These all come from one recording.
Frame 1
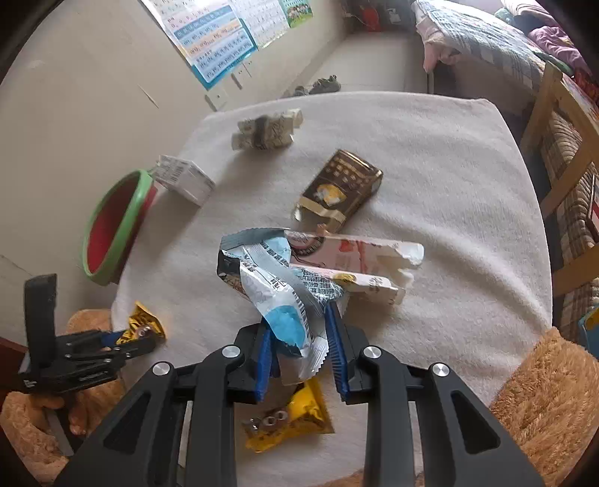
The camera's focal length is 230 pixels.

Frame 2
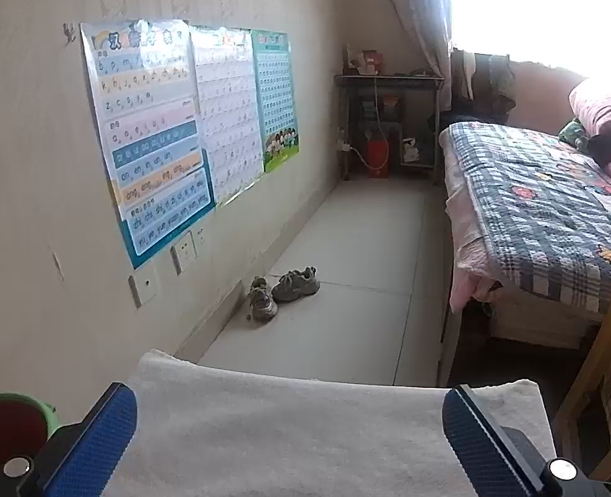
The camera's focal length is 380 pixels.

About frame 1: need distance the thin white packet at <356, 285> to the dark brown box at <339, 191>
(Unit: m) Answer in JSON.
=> {"estimate_m": 0.087}
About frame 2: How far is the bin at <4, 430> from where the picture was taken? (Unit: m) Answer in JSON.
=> {"estimate_m": 0.385}
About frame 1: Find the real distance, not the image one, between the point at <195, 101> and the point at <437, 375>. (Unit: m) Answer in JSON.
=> {"estimate_m": 0.894}
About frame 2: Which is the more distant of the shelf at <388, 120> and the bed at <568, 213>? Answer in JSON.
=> {"estimate": "shelf"}
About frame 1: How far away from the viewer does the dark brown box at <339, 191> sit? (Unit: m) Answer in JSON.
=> {"estimate_m": 0.192}
